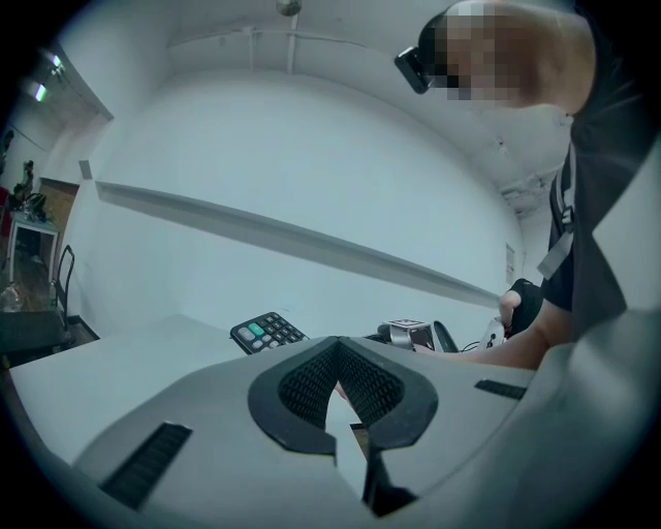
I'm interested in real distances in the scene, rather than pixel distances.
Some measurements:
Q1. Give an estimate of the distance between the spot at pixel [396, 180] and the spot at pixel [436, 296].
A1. 928 mm

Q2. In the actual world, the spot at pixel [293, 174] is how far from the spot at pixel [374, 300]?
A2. 879 mm

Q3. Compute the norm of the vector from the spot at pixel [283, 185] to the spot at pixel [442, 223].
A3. 1132 mm

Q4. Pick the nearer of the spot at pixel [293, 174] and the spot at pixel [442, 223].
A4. the spot at pixel [293, 174]

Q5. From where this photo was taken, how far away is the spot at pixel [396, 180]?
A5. 924 mm

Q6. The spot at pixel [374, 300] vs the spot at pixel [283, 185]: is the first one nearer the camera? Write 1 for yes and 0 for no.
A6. 0

